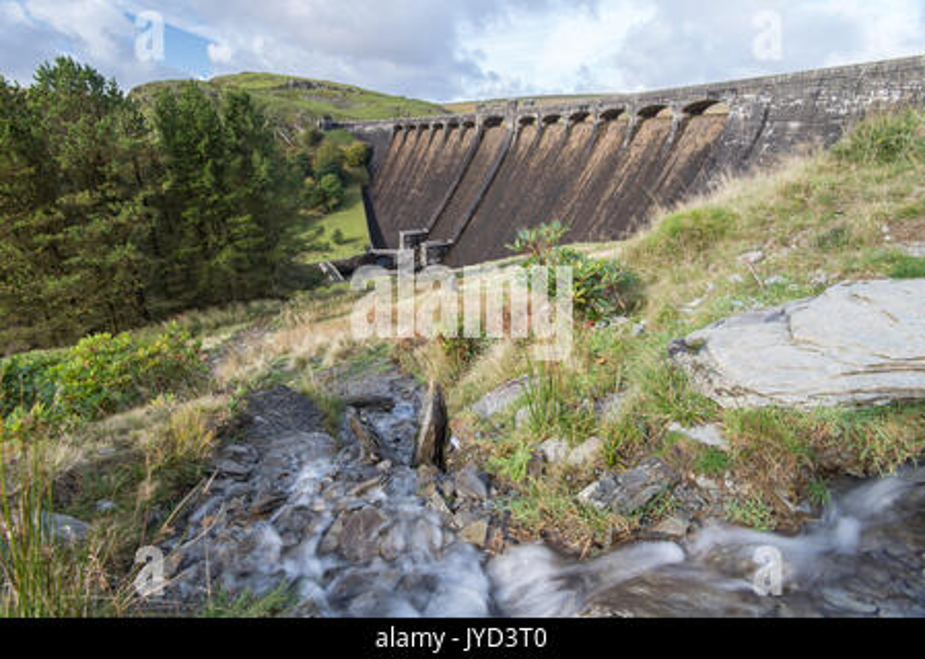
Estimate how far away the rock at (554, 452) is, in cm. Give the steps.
Edge pixels: (539, 449), (570, 449)
True size ≈ 23.3 cm
Size in pixels = 570 - 539 = 31 px
Focal length ≈ 460 px
Depth = focal length * true size / size in pixels = 460 * 23.3 / 31 = 345.7 cm
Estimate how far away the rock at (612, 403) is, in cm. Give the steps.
Edge pixels: (596, 414), (629, 394)
True size ≈ 30.0 cm
Size in pixels = sqrt((629 - 596)^2 + (414 - 394)^2) = 39 px
Depth = focal length * true size / size in pixels = 460 * 30.0 / 39 = 353.8 cm
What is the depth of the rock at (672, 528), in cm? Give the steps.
Edge pixels: (650, 528), (689, 528)
True size ≈ 23.0 cm
Size in pixels = 689 - 650 = 39 px
Depth = focal length * true size / size in pixels = 460 * 23.0 / 39 = 271.3 cm
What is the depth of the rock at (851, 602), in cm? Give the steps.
Edge pixels: (823, 594), (880, 614)
True size ≈ 28.5 cm
Size in pixels = sqrt((880 - 823)^2 + (614 - 594)^2) = 60 px
Depth = focal length * true size / size in pixels = 460 * 28.5 / 60 = 218.5 cm
